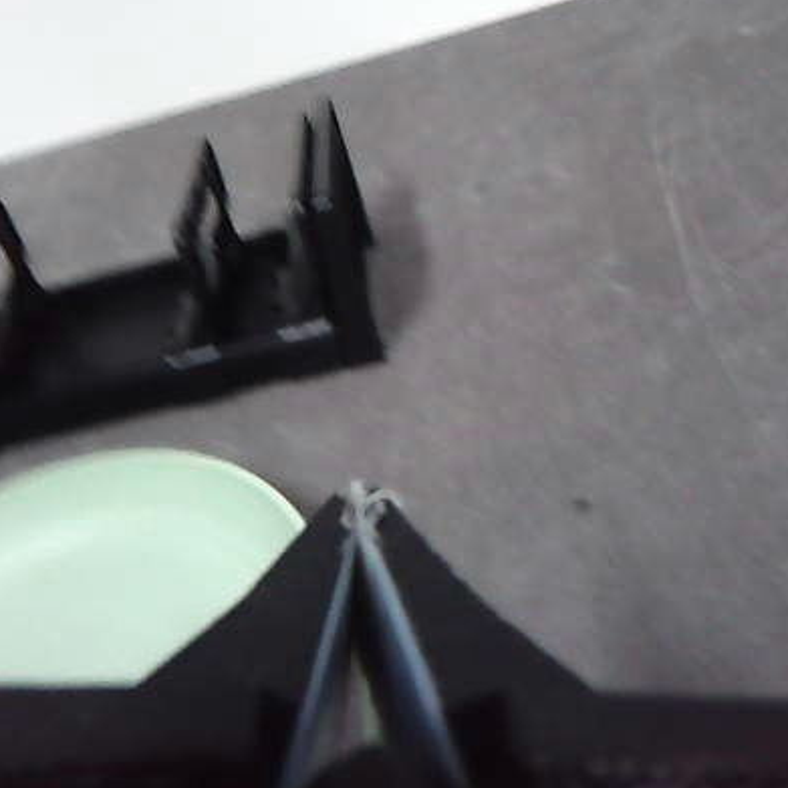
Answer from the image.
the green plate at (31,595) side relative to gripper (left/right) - Left
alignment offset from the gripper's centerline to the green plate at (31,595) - Left: 12.2 centimeters / down: 13.4 centimeters
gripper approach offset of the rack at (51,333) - 34.2 centimeters
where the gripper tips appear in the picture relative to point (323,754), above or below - Above
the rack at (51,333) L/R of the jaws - Left
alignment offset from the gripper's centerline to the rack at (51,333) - Left: 16.5 centimeters / down: 9.7 centimeters
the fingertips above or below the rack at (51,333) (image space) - Below
